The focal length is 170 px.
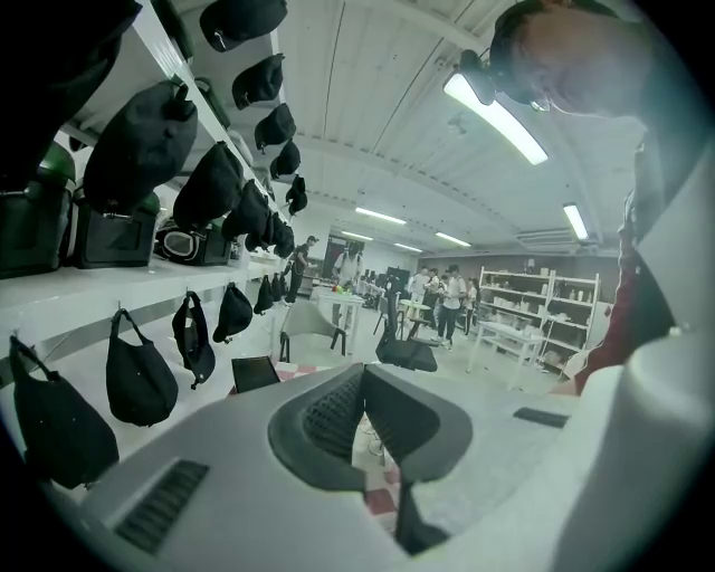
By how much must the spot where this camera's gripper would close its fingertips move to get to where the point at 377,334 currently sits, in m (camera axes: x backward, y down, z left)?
(-3.047, 0.959, -0.334)

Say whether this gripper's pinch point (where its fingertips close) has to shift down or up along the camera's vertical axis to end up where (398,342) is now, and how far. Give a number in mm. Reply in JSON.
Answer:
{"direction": "down", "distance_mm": 593}

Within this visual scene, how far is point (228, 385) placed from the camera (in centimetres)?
46.4

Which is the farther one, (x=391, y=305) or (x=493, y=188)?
(x=493, y=188)

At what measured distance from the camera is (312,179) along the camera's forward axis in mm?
3127

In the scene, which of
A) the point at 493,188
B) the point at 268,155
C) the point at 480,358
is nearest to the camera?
the point at 268,155

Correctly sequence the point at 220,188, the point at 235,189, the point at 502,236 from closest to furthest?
the point at 220,188, the point at 235,189, the point at 502,236

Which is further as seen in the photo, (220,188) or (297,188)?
(297,188)

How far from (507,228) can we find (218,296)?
5.130 metres

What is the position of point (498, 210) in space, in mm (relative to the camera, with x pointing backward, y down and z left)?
(-2599, -1408, -2732)

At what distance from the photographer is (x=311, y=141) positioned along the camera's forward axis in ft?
6.232

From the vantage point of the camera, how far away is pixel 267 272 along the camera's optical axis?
1.107 meters

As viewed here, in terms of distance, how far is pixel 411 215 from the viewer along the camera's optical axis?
13.114 ft

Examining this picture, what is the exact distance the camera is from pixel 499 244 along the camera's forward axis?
3698mm

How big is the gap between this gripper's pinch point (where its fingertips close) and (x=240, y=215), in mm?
635

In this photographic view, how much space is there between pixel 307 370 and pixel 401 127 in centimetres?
245.6

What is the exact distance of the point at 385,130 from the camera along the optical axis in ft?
5.271

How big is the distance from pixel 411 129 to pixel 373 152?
698 millimetres

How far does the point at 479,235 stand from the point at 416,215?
6.151ft

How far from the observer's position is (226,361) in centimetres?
58.5

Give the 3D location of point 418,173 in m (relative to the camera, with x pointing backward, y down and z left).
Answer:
(-2.294, -1.702, -0.923)

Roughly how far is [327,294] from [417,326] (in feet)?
3.820

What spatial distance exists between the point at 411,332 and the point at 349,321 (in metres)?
1.337

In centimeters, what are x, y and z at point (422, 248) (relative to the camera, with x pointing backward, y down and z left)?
(-454.6, -95.5, -179.4)

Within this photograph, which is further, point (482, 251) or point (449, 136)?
point (482, 251)

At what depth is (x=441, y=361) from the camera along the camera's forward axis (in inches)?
91.94

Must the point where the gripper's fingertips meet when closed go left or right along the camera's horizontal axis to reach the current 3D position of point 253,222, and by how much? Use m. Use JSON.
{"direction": "left", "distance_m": 0.401}
